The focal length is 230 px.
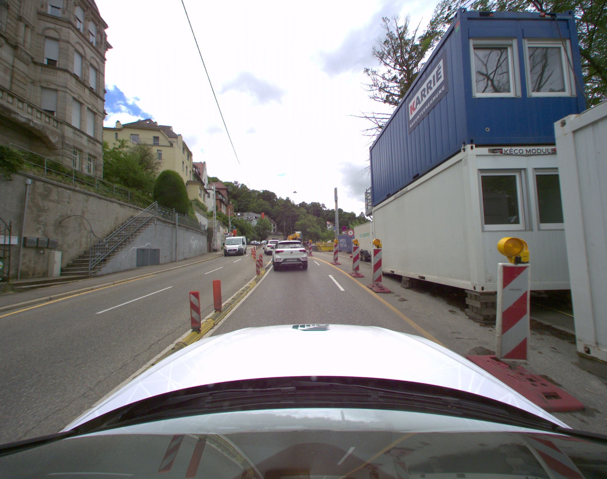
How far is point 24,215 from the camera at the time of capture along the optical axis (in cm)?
911

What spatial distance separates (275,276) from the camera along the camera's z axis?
389 inches

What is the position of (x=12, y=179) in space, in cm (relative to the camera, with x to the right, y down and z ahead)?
(-1124, -222, 866)

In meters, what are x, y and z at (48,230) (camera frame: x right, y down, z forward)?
(-11.48, -0.34, 10.06)

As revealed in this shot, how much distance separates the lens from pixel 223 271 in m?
12.2

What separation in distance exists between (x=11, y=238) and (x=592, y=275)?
1574 cm

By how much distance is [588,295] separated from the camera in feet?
8.54

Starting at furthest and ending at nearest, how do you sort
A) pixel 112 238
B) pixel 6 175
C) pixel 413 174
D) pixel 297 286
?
1. pixel 112 238
2. pixel 6 175
3. pixel 297 286
4. pixel 413 174

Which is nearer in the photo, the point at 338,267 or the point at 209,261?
the point at 338,267

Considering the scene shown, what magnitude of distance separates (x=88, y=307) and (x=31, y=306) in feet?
7.02

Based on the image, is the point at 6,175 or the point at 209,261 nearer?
the point at 6,175

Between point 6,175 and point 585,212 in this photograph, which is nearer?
point 585,212

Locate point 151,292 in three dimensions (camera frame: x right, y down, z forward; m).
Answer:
(-5.09, 1.76, 7.38)

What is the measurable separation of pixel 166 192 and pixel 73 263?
11012mm

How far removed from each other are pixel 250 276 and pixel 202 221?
89.9ft

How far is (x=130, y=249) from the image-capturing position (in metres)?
13.2

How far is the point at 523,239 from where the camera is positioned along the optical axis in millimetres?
4397

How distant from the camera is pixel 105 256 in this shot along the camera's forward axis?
38.0 feet

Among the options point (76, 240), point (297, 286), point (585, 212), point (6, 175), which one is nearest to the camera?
point (585, 212)

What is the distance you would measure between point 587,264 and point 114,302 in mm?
9406

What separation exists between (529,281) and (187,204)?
81.4ft

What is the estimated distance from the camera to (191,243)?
2198cm

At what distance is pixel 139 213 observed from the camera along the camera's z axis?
53.4ft
